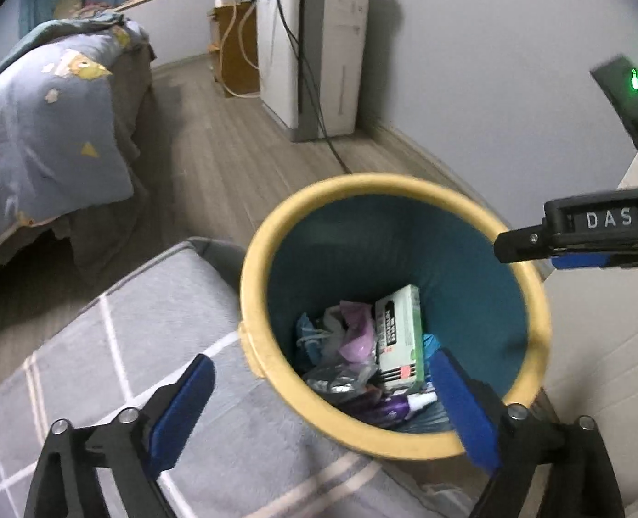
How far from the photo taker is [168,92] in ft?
4.538

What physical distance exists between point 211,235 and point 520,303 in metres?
0.575

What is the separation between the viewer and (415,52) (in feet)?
1.916

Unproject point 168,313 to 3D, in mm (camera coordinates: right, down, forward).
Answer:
(-127, 44, 210)

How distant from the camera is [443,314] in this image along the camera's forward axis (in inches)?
13.66

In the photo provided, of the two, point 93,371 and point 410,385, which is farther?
point 410,385

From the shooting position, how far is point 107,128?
0.347 metres

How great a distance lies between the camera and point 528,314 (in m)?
0.196

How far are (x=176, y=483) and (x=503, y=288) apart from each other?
0.331 m

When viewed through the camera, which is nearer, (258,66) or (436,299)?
(436,299)

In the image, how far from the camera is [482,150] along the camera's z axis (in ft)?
1.776

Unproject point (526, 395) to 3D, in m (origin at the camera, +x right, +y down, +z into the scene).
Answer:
(0.144, 0.092, 0.140)

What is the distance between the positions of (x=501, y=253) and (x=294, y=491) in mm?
196

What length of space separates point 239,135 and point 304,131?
0.240m

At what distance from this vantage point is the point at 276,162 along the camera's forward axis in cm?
77.9

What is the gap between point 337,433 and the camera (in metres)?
0.132

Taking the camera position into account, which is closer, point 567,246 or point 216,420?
point 567,246

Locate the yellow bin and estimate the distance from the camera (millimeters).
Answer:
(251, 269), 200 millimeters
